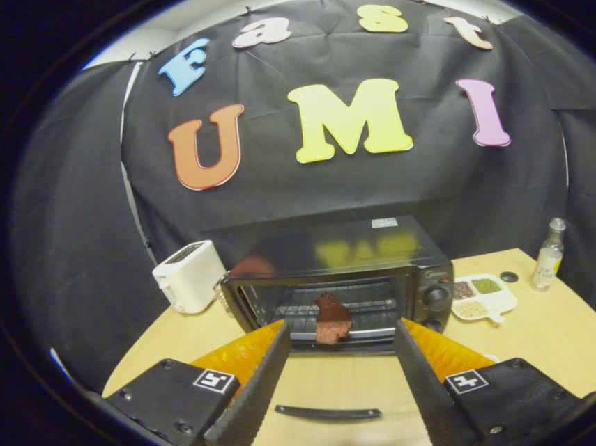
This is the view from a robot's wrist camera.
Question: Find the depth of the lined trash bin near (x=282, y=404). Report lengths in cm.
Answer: Not in this picture

Question: Locate any food with one point.
Answer: (x=332, y=319)

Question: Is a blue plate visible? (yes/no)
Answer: No

Question: How far off is point (x=433, y=84) from whoever took this picture? Report lengths in cm.
Answer: 49.1cm

